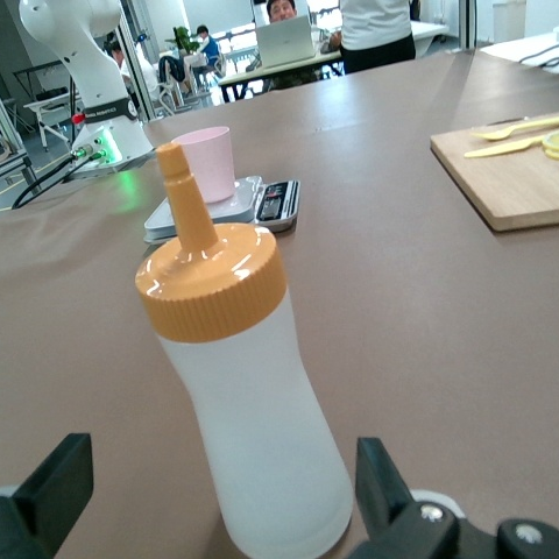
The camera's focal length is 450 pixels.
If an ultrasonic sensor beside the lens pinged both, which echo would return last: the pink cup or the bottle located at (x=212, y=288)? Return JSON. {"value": "the pink cup"}
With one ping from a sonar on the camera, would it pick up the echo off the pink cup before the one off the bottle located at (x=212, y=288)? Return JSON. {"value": "no"}
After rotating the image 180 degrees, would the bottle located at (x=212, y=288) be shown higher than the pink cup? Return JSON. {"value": "yes"}
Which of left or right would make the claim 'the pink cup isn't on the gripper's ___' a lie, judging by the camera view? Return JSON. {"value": "left"}
